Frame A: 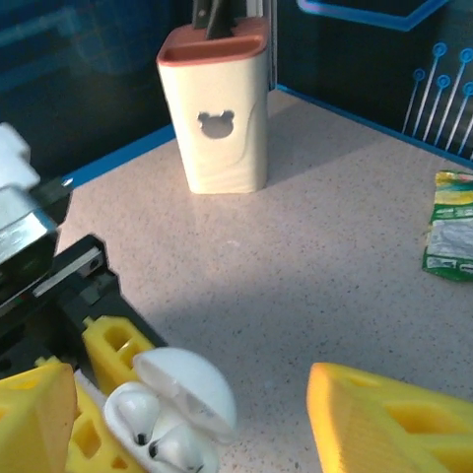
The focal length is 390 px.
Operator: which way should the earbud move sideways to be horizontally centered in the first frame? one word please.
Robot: right
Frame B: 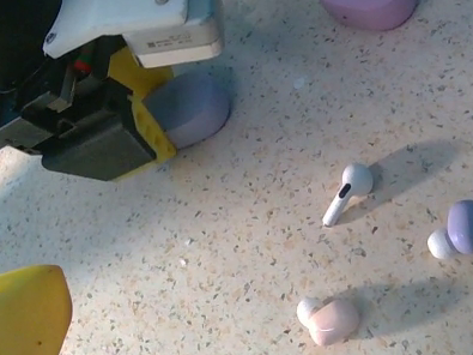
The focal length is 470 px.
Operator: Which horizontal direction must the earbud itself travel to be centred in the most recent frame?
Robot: left
